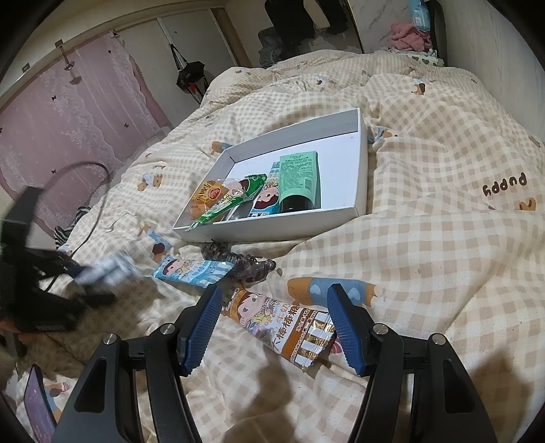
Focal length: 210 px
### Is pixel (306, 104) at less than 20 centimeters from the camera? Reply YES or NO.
NO

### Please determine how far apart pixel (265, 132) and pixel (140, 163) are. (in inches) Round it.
It comes to 16 inches.

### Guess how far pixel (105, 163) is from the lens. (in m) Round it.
The camera is 1.12 meters from pixel (105, 163).

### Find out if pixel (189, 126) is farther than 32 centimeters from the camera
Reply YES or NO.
YES

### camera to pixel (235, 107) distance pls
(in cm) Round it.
Looks like 42 centimeters.

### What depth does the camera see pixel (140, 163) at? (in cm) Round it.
Roughly 51 centimeters from the viewpoint.

